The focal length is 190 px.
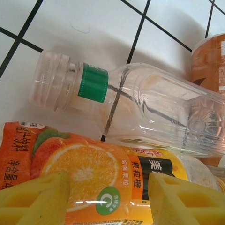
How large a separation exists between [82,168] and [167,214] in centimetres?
4.7

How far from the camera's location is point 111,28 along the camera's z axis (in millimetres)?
192

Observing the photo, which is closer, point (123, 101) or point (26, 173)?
point (26, 173)

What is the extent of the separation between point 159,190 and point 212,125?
10.5 centimetres

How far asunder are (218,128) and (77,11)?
0.168 m

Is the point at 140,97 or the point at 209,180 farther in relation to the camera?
the point at 209,180

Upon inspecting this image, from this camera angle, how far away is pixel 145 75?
0.435 feet

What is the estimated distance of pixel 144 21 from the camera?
0.214 m

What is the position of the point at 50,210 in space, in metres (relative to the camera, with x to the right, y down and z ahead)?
(-0.023, 0.036, 0.067)

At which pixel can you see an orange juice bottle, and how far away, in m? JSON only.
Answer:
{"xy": [83, 166], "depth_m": 0.097}

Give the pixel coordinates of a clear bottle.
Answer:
(153, 108)

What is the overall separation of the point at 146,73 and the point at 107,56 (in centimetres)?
6.6

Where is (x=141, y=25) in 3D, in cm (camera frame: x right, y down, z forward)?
(3.3, -10.0, 21.2)

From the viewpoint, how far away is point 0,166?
8.3 centimetres

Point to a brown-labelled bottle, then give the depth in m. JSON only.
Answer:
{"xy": [223, 75], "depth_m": 0.184}

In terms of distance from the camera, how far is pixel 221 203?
2.49 inches

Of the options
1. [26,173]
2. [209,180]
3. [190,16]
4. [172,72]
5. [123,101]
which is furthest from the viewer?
[190,16]

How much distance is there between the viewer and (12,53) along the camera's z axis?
0.146 metres

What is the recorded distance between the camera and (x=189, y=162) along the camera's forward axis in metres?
0.148

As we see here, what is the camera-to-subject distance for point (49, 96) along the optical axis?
11.8 cm
